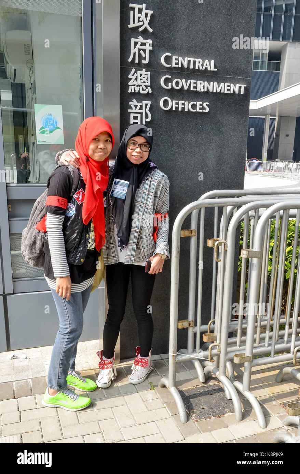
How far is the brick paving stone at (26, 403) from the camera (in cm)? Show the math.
Opposite edges: (18, 405), (36, 402)
Actual span ≈ 13.9 cm
Span in pixels = √((36 − 18)² + (405 − 402)²) = 18 px
Focal length ≈ 360 px
Depth = focal length × actual span ÷ span in pixels = 360 × 13.9 ÷ 18 = 278.0 cm
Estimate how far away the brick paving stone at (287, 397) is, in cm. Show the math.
Opposite edges: (272, 398), (299, 392)
Actual span ≈ 22.7 cm
Span in pixels = √((299 − 272)² + (398 − 392)²) = 28 px
Depth = focal length × actual span ÷ span in pixels = 360 × 22.7 ÷ 28 = 291.9 cm
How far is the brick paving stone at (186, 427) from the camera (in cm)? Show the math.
Opposite edges: (176, 414), (189, 436)
Actual span ≈ 17.6 cm
Span in pixels = √((189 − 176)² + (436 − 414)²) = 26 px
Depth = focal length × actual span ÷ span in pixels = 360 × 17.6 ÷ 26 = 243.7 cm
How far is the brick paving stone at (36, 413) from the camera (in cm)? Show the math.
Opposite edges: (20, 414), (57, 411)
Actual span ≈ 27.0 cm
Span in pixels = √((57 − 20)² + (414 − 411)²) = 37 px
Depth = focal length × actual span ÷ span in pixels = 360 × 27.0 ÷ 37 = 262.7 cm
